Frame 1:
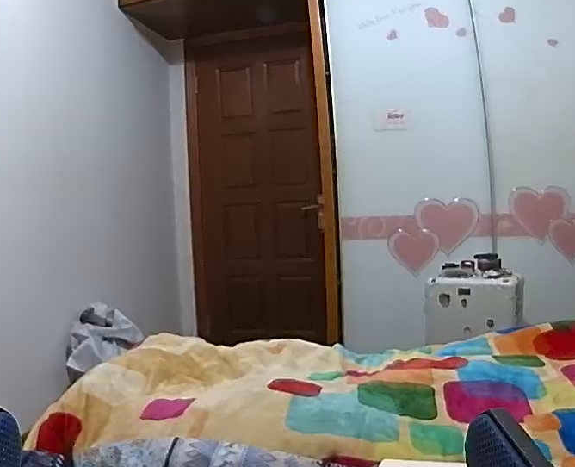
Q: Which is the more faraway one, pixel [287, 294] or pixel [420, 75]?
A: pixel [287, 294]
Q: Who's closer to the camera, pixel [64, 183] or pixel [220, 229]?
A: pixel [64, 183]
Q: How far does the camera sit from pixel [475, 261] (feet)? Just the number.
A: 6.7
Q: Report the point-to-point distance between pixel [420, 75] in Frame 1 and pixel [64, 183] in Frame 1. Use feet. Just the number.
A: 5.3
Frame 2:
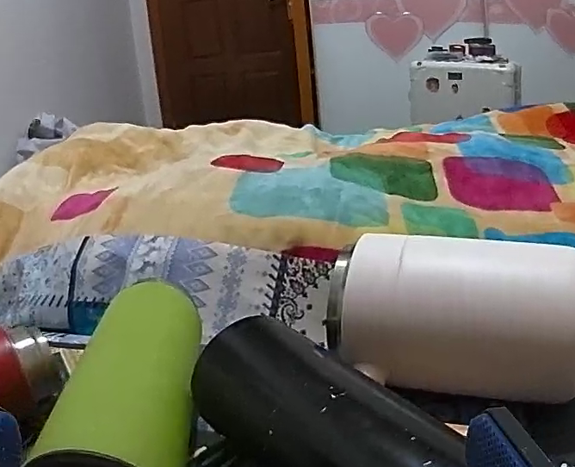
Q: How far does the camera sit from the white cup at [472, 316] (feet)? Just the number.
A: 0.8
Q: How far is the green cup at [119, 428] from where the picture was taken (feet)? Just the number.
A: 0.6
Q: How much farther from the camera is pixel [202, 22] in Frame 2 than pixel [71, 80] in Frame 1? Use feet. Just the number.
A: 1.7
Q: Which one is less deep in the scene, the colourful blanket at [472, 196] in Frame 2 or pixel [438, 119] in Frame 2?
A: colourful blanket at [472, 196] in Frame 2
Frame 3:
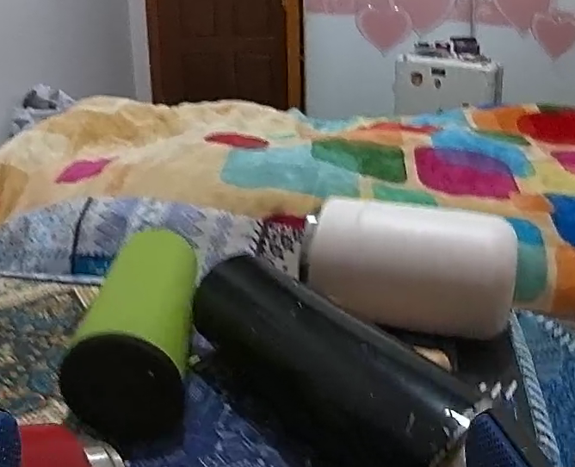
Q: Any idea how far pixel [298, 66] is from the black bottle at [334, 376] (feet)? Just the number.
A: 6.7
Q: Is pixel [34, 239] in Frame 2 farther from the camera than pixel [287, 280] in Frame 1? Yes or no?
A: No.
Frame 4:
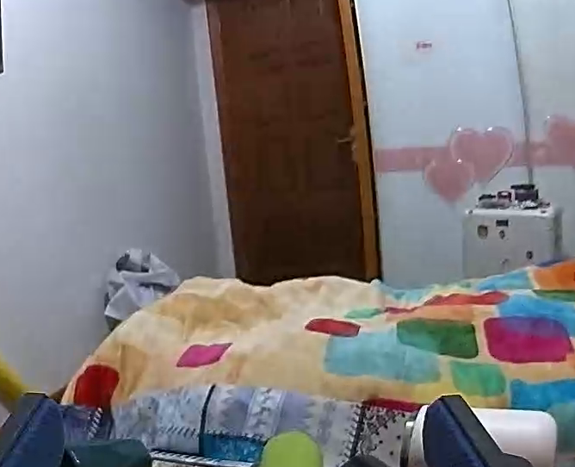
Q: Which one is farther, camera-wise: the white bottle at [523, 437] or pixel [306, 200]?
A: pixel [306, 200]
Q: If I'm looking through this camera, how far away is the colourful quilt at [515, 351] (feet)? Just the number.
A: 2.7
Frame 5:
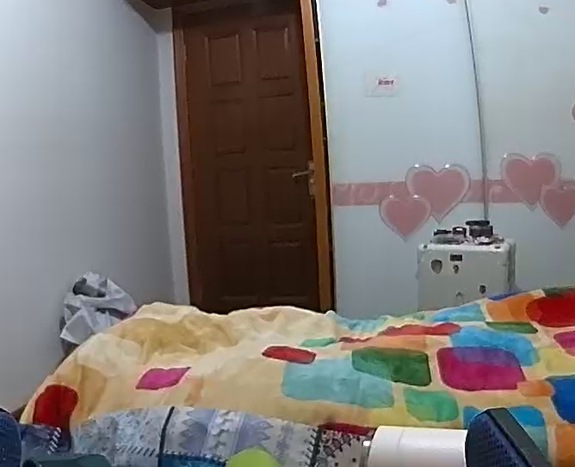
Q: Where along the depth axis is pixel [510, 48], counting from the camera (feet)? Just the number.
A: 7.0
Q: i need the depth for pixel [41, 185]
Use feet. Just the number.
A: 6.4
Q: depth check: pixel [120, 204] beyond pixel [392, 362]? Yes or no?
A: Yes.
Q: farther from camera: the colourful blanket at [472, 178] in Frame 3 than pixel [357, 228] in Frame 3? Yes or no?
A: Yes.
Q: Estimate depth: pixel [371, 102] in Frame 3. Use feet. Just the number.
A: 7.1
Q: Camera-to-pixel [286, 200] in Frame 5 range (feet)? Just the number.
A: 9.9
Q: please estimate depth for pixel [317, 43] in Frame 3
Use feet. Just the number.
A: 6.9
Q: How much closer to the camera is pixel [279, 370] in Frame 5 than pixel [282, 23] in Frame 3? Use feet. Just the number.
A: 5.8
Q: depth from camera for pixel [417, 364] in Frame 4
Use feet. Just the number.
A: 2.6
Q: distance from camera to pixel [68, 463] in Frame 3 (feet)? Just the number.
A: 0.6
